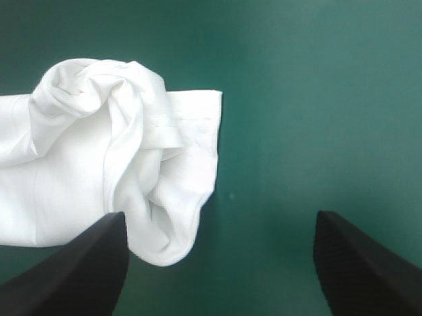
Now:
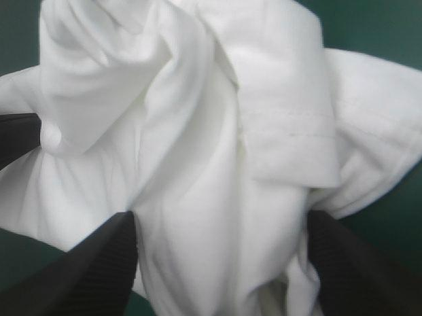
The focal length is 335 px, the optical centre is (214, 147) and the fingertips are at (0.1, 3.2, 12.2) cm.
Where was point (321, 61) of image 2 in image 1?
[165, 96]
